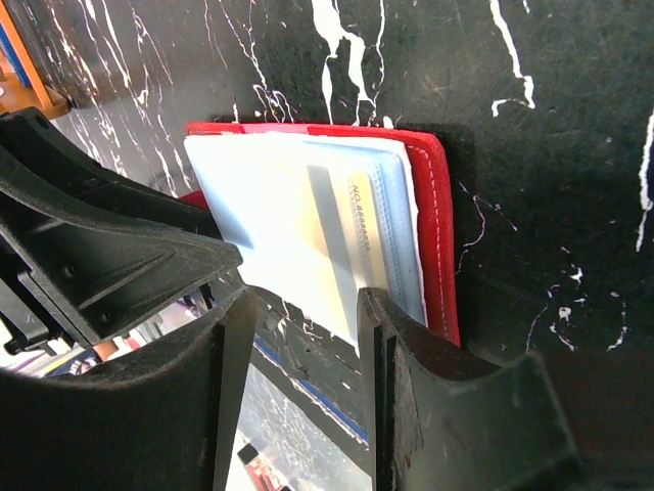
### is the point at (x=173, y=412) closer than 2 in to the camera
Nope.

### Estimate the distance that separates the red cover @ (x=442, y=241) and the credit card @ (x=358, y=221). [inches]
1.2 in.

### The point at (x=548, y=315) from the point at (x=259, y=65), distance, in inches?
5.2 in.

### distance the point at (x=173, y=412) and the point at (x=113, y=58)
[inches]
10.9 in.

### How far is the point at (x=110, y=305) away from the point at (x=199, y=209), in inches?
2.7 in.

